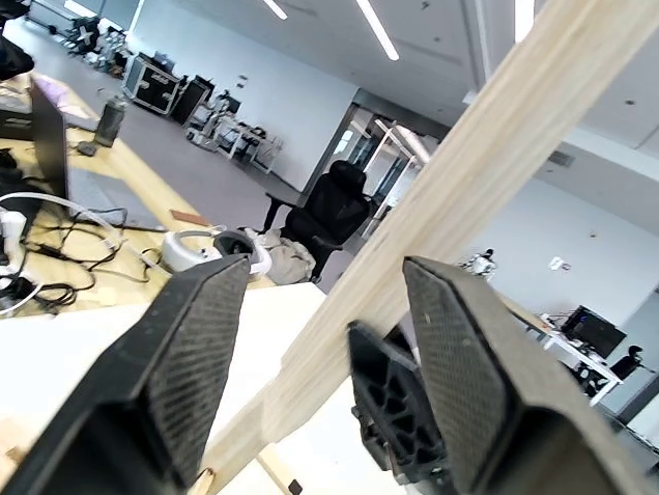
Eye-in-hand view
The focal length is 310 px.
1. what is distance of pixel <457, 327> to the camera
Measure in centimetres. Reply in plain English.
Depth: 6 cm.
2. At what distance from the camera does pixel <485, 286> appear, in centimetres? Reply in plain English.
Maybe 7 cm.
3. How far away from the viewer does pixel <49, 281> sit, in centimetres? Reply in plain English.
55 cm from the camera.
4. Is pixel <165, 211> nearer the camera than pixel <197, 437> is? (yes/no)
No.
